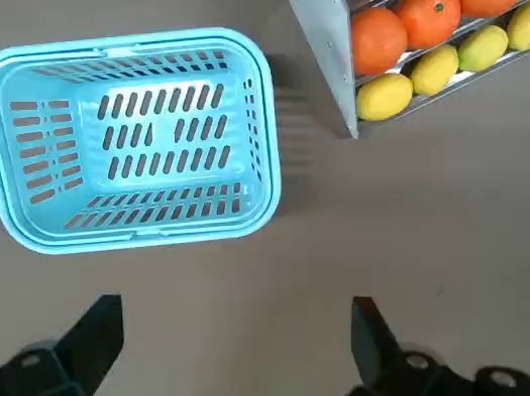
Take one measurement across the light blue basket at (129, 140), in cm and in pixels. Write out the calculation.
Actual span: about 23.1 cm
Edge pixels: (117, 37), (137, 245)
Span in the image = sqrt((137 - 117)^2 + (245 - 37)^2) = 209 px
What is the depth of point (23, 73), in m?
0.438
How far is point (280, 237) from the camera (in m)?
0.643
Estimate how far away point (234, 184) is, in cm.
59.0
